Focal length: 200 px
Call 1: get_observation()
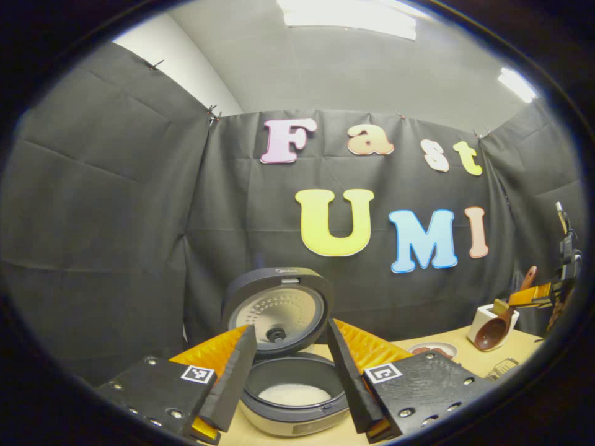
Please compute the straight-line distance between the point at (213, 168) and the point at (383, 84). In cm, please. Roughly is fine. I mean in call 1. about 248 cm
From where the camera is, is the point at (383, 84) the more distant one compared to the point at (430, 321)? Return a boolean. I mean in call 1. true
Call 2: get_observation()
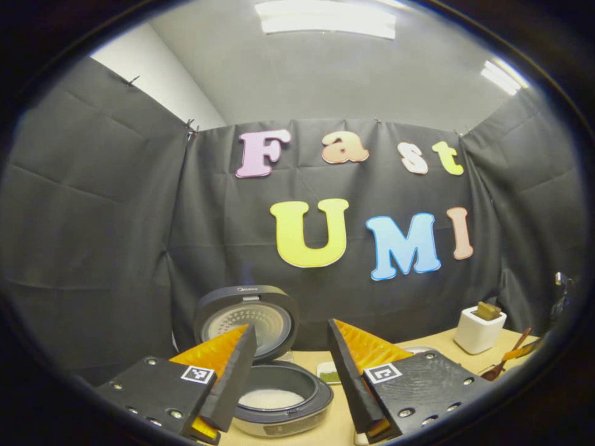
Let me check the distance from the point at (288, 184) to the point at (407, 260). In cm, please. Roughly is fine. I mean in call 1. about 68 cm
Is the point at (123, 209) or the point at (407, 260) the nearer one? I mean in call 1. the point at (123, 209)
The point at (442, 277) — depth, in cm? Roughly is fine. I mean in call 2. about 75 cm
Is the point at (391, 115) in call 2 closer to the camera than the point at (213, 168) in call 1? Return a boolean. false
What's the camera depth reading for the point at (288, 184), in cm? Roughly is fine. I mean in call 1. about 91 cm
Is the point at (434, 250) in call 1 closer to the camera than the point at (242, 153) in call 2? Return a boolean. true
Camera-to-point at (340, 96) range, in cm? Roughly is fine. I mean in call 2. about 214 cm
